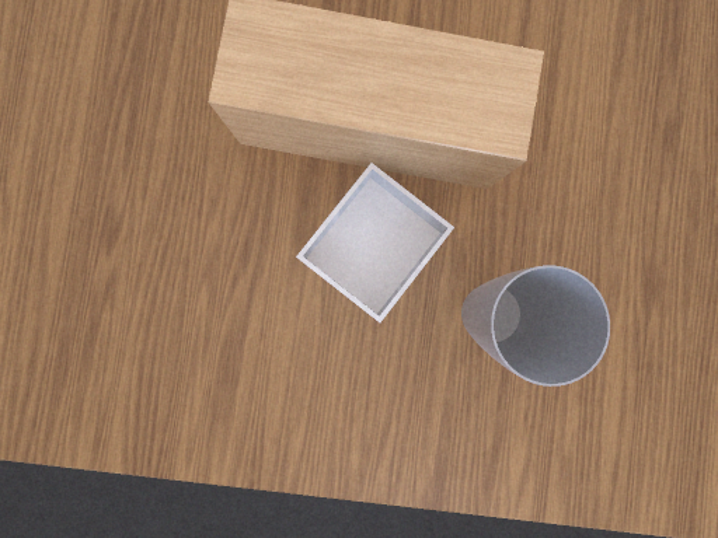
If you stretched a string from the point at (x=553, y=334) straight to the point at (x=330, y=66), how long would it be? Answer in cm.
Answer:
21.3 centimeters
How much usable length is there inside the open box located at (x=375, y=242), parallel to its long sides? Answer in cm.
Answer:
7.6 centimeters
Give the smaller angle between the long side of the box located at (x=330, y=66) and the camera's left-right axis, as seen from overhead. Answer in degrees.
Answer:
10 deg
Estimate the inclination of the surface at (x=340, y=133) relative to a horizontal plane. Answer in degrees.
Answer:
90 deg
